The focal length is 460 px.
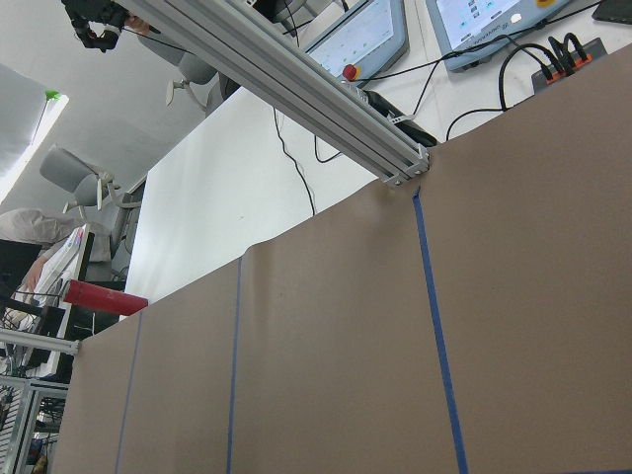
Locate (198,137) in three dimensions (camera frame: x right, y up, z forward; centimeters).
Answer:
(-39.1, 32.3, 150.9)

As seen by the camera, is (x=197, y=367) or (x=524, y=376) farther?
(x=197, y=367)

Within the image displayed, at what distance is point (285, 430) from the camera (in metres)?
0.647

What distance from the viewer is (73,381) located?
129.6 centimetres

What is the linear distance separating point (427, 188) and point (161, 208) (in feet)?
3.741

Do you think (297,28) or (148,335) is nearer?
(148,335)

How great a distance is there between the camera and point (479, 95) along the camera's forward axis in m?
0.729

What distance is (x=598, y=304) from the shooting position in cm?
41.8

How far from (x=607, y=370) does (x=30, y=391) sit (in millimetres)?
1969

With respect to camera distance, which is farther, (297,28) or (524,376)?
(297,28)

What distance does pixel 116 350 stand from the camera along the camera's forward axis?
1.158 m

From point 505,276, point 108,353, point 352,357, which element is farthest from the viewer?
point 108,353

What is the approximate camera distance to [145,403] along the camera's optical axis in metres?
0.961

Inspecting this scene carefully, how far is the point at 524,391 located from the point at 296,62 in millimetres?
391

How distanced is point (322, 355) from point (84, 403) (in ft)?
2.836

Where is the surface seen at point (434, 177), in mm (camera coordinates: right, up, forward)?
(156, 77, 603)

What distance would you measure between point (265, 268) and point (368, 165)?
0.303m

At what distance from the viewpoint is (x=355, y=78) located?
0.935 m

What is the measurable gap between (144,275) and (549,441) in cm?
127.6

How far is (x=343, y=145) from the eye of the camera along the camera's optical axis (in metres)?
0.562

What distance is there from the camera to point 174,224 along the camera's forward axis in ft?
4.621

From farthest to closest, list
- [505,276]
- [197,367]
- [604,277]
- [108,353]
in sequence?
[108,353] → [197,367] → [505,276] → [604,277]

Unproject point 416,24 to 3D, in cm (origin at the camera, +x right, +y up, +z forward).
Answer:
(19.5, 41.7, 90.1)
